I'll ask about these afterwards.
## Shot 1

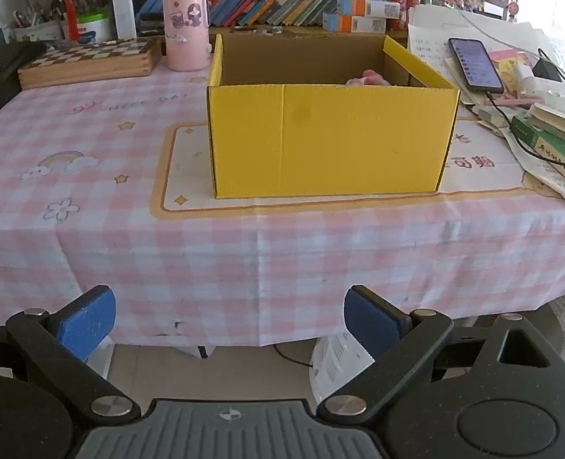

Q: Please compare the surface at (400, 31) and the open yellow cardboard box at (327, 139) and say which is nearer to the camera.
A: The open yellow cardboard box at (327, 139)
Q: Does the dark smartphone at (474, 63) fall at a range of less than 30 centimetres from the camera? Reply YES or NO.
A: NO
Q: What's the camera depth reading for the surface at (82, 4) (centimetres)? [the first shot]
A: 82.8 centimetres
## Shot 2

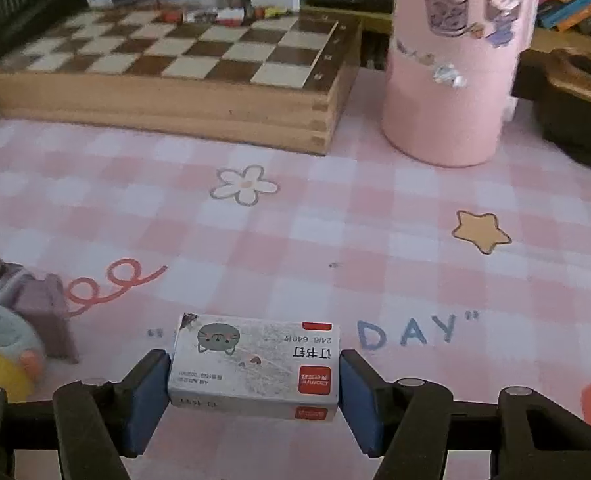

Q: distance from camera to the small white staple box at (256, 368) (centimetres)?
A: 14.0 centimetres
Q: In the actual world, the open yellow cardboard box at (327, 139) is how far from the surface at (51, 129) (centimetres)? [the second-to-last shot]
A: 42.3 centimetres
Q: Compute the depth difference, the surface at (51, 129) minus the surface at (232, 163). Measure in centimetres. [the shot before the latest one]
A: 14.6 centimetres
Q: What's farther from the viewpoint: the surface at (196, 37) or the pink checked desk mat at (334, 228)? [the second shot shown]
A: The surface at (196, 37)
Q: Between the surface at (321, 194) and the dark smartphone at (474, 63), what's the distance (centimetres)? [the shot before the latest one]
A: 48.7 centimetres
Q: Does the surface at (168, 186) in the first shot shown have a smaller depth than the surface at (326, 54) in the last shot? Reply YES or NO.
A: NO
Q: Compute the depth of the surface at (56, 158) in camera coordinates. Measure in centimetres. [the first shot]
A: 44.8 centimetres
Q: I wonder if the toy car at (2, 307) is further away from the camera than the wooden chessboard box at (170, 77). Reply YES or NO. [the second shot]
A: NO
